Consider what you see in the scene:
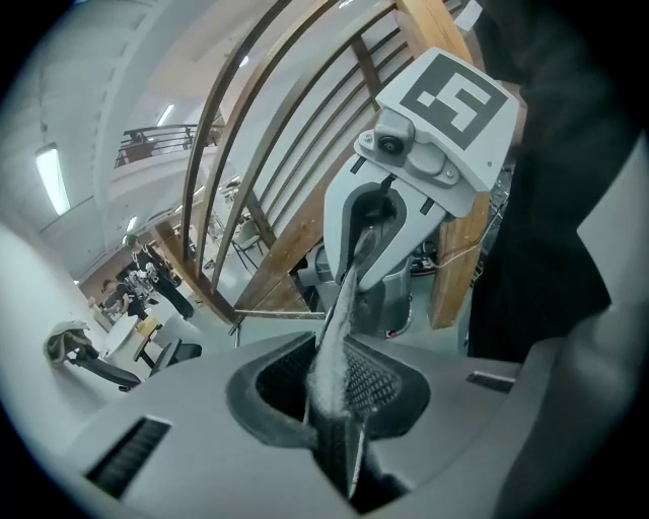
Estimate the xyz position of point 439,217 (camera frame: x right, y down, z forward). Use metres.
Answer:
(0.091, -0.031, 0.100)

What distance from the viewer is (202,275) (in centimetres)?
131.5

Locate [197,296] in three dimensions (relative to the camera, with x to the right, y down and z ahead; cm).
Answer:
(-248.7, 77.1, 249.2)

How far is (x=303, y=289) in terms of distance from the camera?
1266mm

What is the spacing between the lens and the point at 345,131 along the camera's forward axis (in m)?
1.308

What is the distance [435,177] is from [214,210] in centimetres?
547.1

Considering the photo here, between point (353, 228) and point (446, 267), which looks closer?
point (353, 228)

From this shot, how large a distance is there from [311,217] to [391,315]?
0.743 metres

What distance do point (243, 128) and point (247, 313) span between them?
2.467 m

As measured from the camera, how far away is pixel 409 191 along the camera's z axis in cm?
10.8

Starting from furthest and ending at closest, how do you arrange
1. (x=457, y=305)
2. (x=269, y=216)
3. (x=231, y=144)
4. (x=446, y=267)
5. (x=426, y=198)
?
1. (x=269, y=216)
2. (x=457, y=305)
3. (x=446, y=267)
4. (x=231, y=144)
5. (x=426, y=198)

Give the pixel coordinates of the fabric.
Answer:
[341, 314]

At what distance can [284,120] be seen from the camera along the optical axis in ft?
1.458

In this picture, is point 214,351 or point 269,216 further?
point 269,216

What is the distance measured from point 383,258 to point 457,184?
84mm

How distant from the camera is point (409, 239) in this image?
0.111m

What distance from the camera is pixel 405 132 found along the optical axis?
0.079 m

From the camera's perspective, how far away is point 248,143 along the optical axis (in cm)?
173.5
